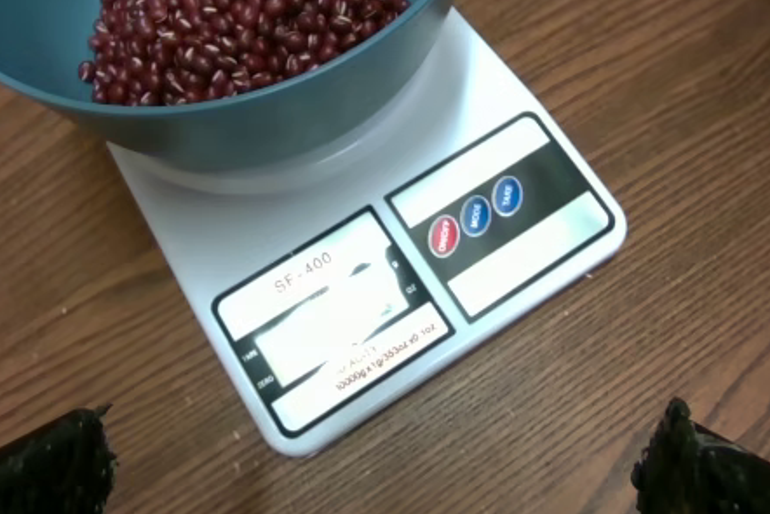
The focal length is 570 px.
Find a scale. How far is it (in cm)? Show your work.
Position in the image: (359, 257)
Opposite edges: (193, 310), (544, 110)
Span in the image = sqrt((544 - 193)**2 + (310 - 110)**2) = 404 px
Physical span ~ 15.2 cm
Distance = focal length * physical span / span in the image = 570 * 15.2 / 404 = 21.4 cm
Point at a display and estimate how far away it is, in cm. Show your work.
Position in the image: (333, 317)
Opposite edges: (247, 372), (410, 268)
Span in the image = sqrt((410 - 247)**2 + (372 - 268)**2) = 193 px
Physical span ~ 6.7 cm
Distance = focal length * physical span / span in the image = 570 * 6.7 / 193 = 19.8 cm
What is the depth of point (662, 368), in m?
0.203
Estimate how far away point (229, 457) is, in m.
0.200
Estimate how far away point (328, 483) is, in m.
0.195
